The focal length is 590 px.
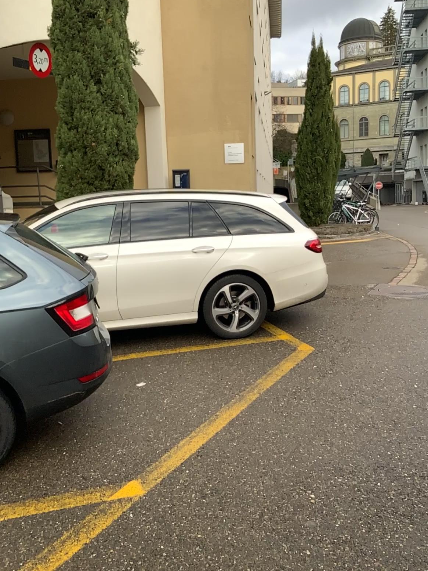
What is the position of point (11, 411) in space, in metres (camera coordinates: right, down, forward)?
(-1.15, 0.71, 3.39)

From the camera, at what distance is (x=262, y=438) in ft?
12.0

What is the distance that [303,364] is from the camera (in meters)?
4.85

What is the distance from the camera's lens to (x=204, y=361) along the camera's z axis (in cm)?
500

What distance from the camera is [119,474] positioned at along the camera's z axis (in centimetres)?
326

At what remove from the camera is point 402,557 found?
2536 mm

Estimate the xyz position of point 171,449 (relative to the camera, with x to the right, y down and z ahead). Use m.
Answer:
(-0.25, 0.97, 3.53)

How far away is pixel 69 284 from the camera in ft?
12.0

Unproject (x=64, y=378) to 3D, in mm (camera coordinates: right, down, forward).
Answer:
(-873, 539, 3469)

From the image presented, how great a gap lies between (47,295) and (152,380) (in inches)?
55.4

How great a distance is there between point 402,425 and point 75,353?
6.80 feet

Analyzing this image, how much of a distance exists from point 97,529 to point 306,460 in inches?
47.7

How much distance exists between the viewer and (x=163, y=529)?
2.78 meters

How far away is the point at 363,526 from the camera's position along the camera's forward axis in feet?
9.01

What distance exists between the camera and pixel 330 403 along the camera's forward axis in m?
4.11
